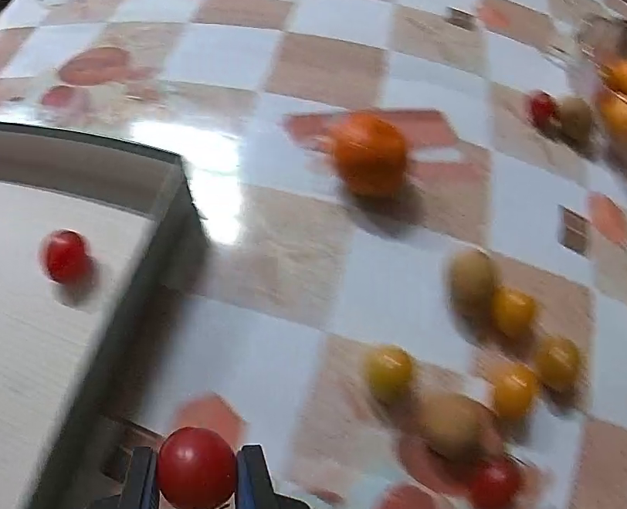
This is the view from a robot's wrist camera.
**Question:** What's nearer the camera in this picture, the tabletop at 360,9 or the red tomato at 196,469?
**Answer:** Pretty sure it's the red tomato.

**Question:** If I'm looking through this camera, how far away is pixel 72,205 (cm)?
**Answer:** Looks like 21.9 cm.

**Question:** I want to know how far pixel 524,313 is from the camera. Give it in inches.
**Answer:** Maybe 7.4 in.

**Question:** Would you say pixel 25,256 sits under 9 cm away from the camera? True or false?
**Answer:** false

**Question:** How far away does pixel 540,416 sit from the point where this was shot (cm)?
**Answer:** Its depth is about 18.6 cm.

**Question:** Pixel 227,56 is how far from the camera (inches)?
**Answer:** About 10.8 in.

